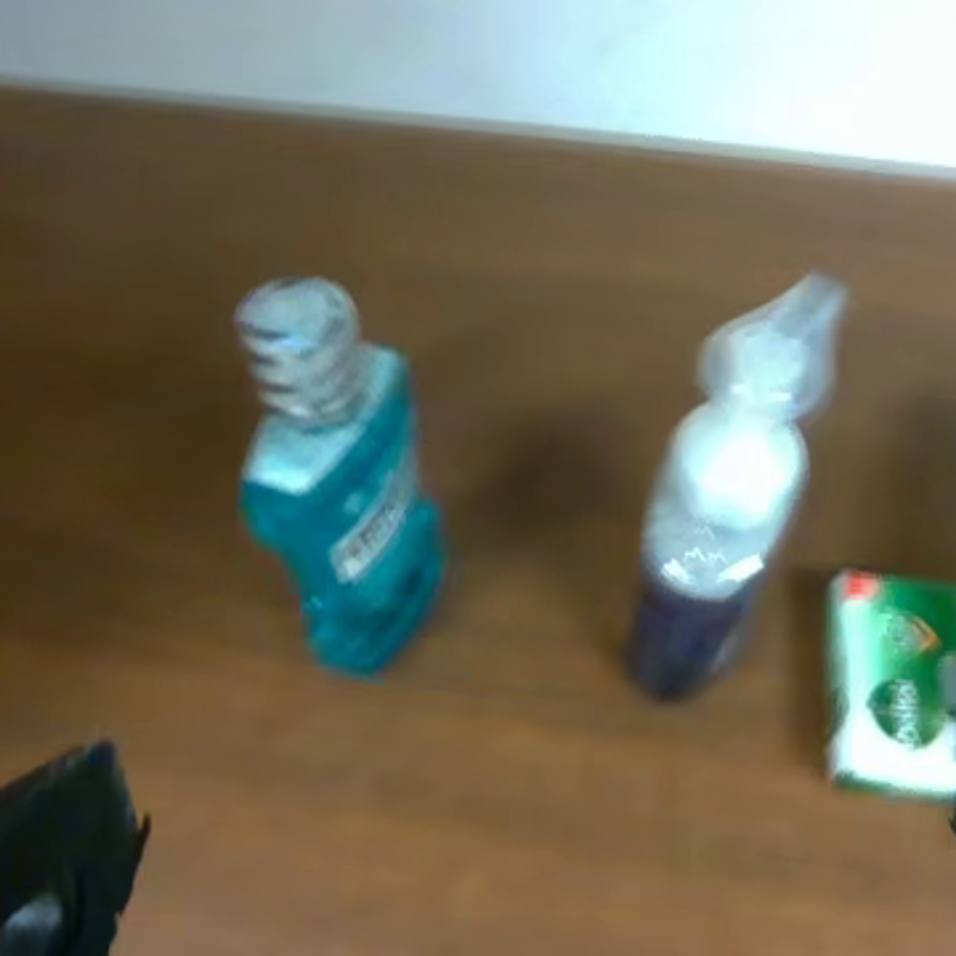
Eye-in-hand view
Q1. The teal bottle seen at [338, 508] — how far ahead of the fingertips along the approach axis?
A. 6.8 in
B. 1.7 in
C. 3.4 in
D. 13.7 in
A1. A.

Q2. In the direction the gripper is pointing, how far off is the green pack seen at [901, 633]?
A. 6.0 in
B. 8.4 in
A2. B.

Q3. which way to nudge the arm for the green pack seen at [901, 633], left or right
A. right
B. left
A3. A.

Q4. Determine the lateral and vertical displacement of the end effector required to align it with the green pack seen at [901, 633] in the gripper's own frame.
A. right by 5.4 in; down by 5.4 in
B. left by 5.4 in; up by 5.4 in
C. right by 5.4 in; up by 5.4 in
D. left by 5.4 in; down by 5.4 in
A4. A.

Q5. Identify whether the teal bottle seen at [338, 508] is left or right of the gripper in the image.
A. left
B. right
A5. A.

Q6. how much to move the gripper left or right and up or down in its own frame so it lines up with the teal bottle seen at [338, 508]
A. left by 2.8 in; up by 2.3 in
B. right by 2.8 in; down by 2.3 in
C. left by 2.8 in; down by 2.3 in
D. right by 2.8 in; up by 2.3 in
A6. C.

